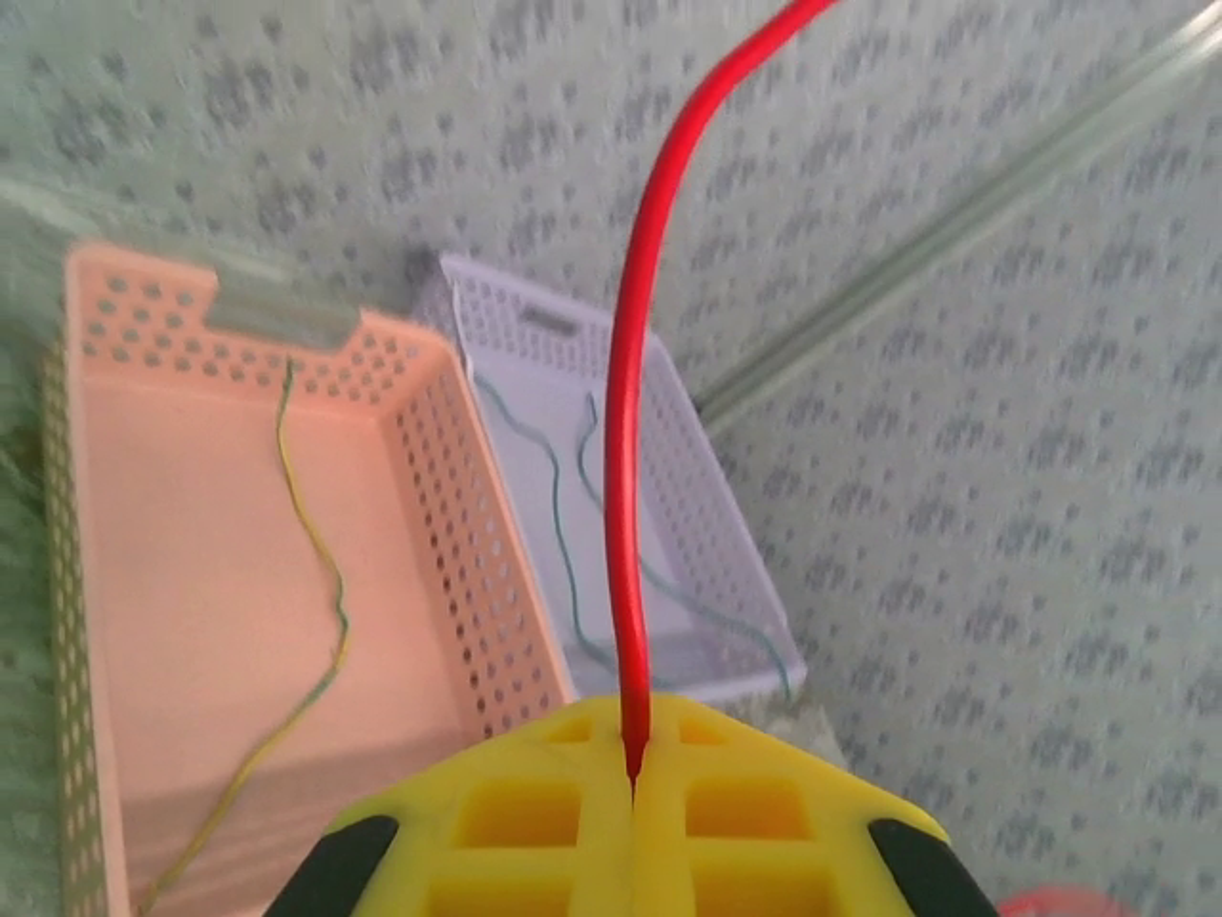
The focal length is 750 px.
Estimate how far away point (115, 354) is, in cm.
37.7
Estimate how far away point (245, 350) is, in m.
0.411
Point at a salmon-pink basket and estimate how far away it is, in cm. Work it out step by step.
Pixel: (193, 587)
Edges: (55, 584), (526, 564)
Size in pixels = √((526 − 55)² + (584 − 564)²) = 471 px
True size ≈ 21.2 cm
Distance from the camera = focal length × true size ÷ size in pixels = 750 × 21.2 ÷ 471 = 33.8 cm
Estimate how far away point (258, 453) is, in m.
0.429
